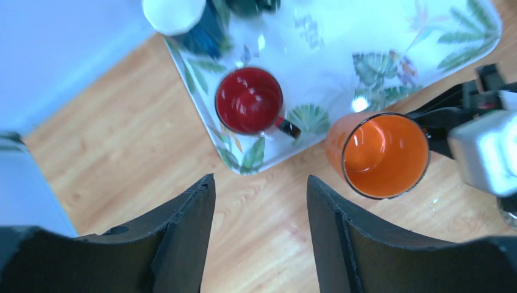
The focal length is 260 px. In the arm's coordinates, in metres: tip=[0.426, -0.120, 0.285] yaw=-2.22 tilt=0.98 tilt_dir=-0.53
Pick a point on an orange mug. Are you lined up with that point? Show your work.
Orange mug: at (377, 152)
Going straight down, the gripper lands at: (289, 174)
Error right in the image ≈ 0.112 m
Error up in the image ≈ 0.029 m
Image right, in the arm's axes = (cos(yaw), sin(yaw)) = (cos(-2.22), sin(-2.22)) = (-0.605, -0.797)
Image up, in the arm's axes = (-sin(yaw), cos(yaw)) = (0.797, -0.605)
Move = error right × image right + error up × image up = 0.112 × (-0.605, -0.797) + 0.029 × (0.797, -0.605) = (-0.045, -0.107) m
Target = tip + move = (0.426, -0.120) + (-0.045, -0.107) = (0.381, -0.227) m
Length of the move = √((-0.045)² + (-0.107)²) = 0.116 m
Lined up (within 0.02 m)? 0.116 ≥ 0.02, so no
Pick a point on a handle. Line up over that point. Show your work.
Handle: at (286, 126)
Going straight down, the gripper lands at: (289, 174)
Error right in the image ≈ 0.001 m
Error up in the image ≈ 0.062 m
Image right, in the arm's axes = (cos(yaw), sin(yaw)) = (cos(-2.22), sin(-2.22)) = (-0.605, -0.797)
Image up, in the arm's axes = (-sin(yaw), cos(yaw)) = (0.797, -0.605)
Move = error right × image right + error up × image up = 0.001 × (-0.605, -0.797) + 0.062 × (0.797, -0.605) = (0.049, -0.038) m
Target = tip + move = (0.426, -0.120) + (0.049, -0.038) = (0.475, -0.158) m
Length of the move = √(0.049² + (-0.038)²) = 0.062 m
Lined up before the move (within 0.02 m)? 0.062 ≥ 0.02, so no
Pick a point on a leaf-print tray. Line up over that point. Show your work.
Leaf-print tray: at (352, 53)
Going straight down, the gripper lands at: (289, 174)
Error right in the image ≈ 0.096 m
Error up in the image ≈ 0.186 m
Image right, in the arm's axes = (cos(yaw), sin(yaw)) = (cos(-2.22), sin(-2.22)) = (-0.605, -0.797)
Image up, in the arm's axes = (-sin(yaw), cos(yaw)) = (0.797, -0.605)
Move = error right × image right + error up × image up = 0.096 × (-0.605, -0.797) + 0.186 × (0.797, -0.605) = (0.090, -0.189) m
Target = tip + move = (0.426, -0.120) + (0.090, -0.189) = (0.516, -0.309) m
Length of the move = √(0.090² + (-0.189)²) = 0.209 m
Lined up before the move (within 0.02 m)? 0.209 ≥ 0.02, so no
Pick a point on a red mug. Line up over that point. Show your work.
Red mug: at (248, 94)
Going straight down, the gripper lands at: (289, 174)
Error right in the image ≈ -0.061 m
Error up in the image ≈ 0.120 m
Image right, in the arm's axes = (cos(yaw), sin(yaw)) = (cos(-2.22), sin(-2.22)) = (-0.605, -0.797)
Image up, in the arm's axes = (-sin(yaw), cos(yaw)) = (0.797, -0.605)
Move = error right × image right + error up × image up = -0.061 × (-0.605, -0.797) + 0.120 × (0.797, -0.605) = (0.133, -0.024) m
Target = tip + move = (0.426, -0.120) + (0.133, -0.024) = (0.559, -0.144) m
Length of the move = √(0.133² + (-0.024)²) = 0.135 m
Lined up before the move (within 0.02 m)? 0.135 ≥ 0.02, so no
